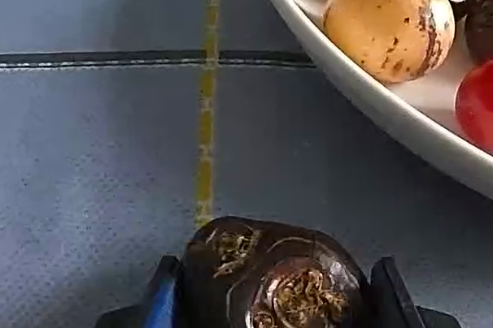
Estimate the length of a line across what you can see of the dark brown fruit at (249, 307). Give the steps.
Actual span: about 4.2 cm
Edges: (183, 307), (369, 307)
Apparent span = 369 - 183 = 186 px
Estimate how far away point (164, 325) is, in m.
0.099
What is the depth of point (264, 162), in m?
0.156
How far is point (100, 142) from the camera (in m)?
0.155
